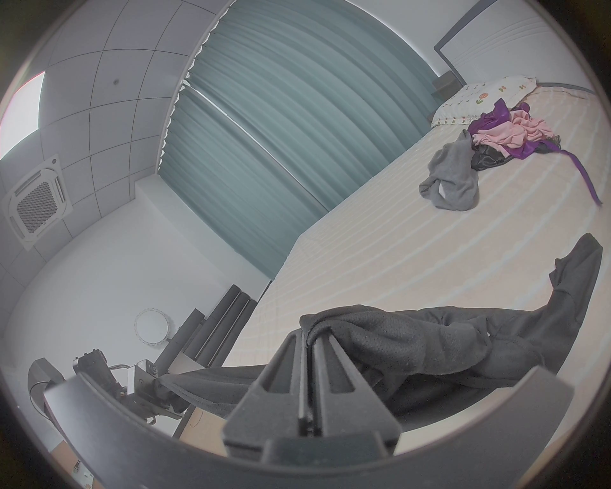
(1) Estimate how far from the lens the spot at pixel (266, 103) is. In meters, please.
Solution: The distance from the camera to the spot at pixel (266, 103) is 1.30 m.
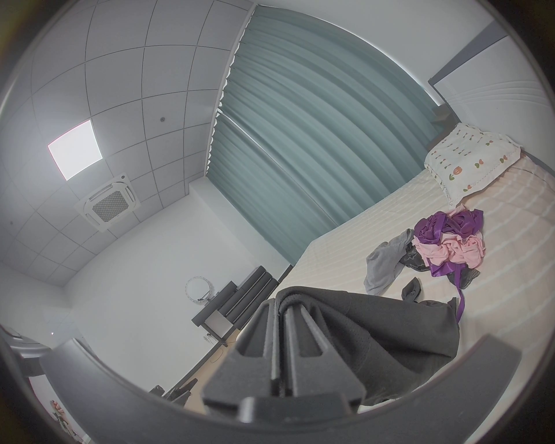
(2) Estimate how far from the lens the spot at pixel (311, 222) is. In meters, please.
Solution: The distance from the camera to the spot at pixel (311, 222) is 2.22 m.
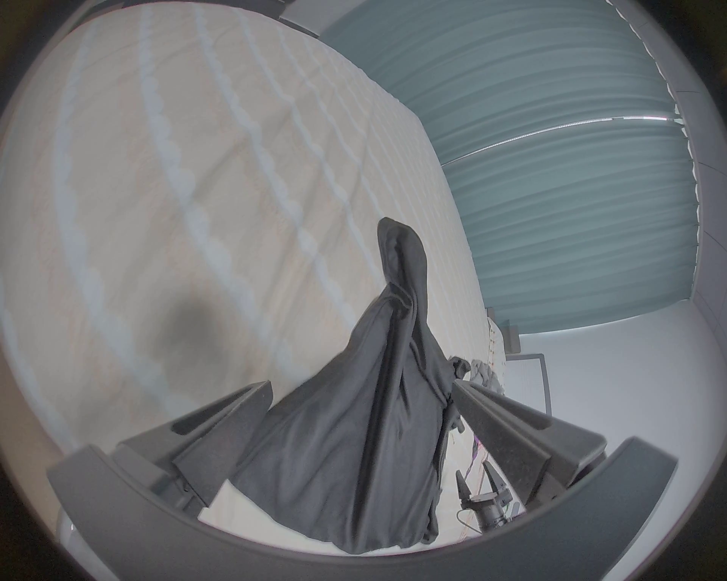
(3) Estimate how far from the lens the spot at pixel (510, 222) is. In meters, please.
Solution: The distance from the camera to the spot at pixel (510, 222) is 1.20 m.
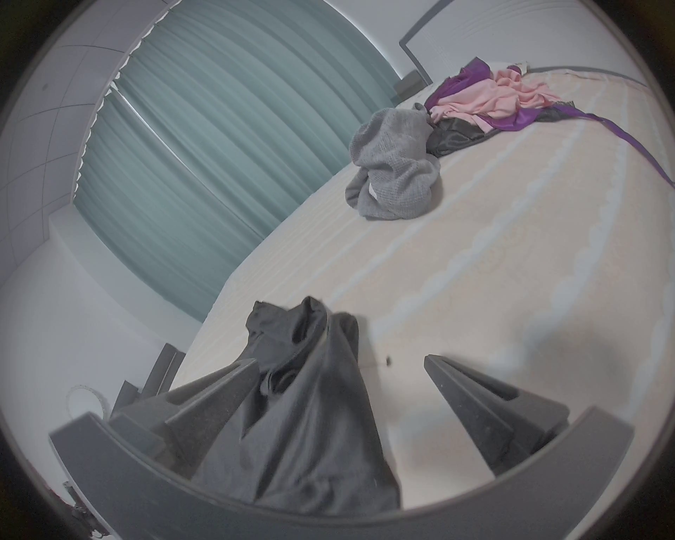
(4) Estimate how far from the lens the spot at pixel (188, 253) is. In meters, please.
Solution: The distance from the camera to the spot at pixel (188, 253) is 1.51 m.
